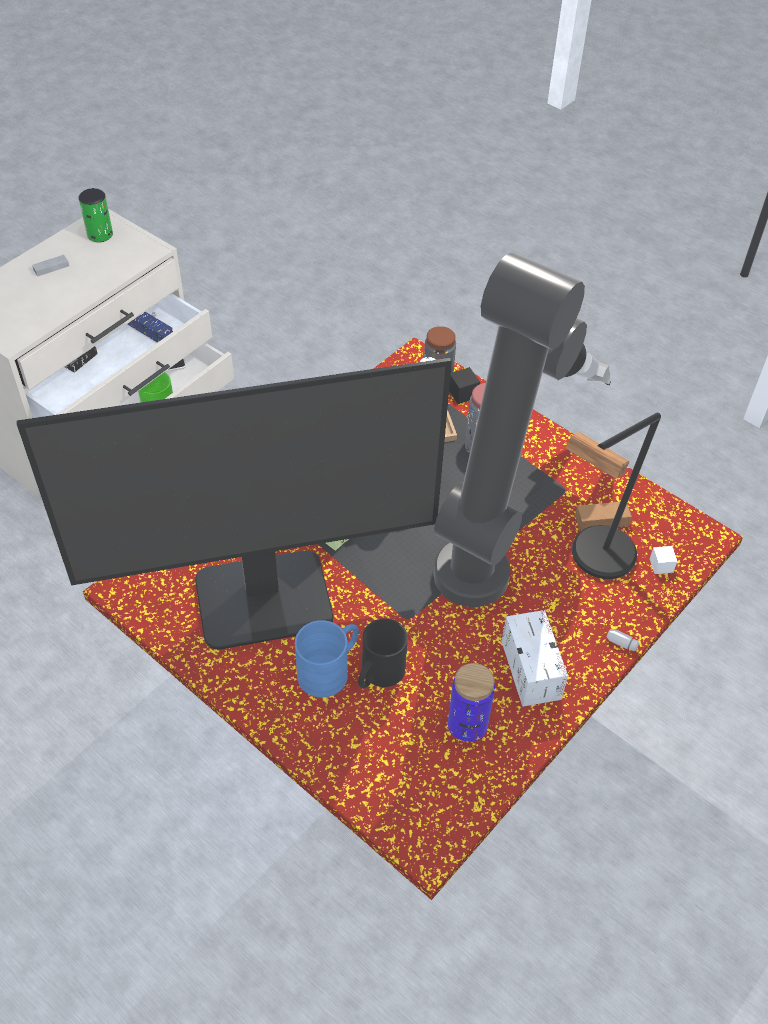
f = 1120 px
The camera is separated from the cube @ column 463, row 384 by 7.3ft.
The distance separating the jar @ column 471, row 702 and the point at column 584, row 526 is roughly 1.6ft.
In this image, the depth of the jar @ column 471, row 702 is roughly 5.5ft.
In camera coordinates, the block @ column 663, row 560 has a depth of 6.4ft.
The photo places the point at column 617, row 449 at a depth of 10.5ft.
